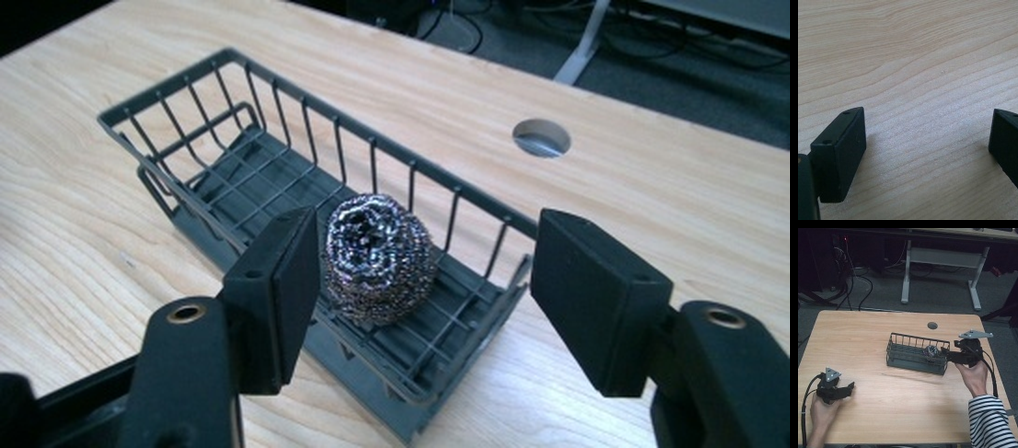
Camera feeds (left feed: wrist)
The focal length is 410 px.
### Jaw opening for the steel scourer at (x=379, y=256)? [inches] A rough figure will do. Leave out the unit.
2

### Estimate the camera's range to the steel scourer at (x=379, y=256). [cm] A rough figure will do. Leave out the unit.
17

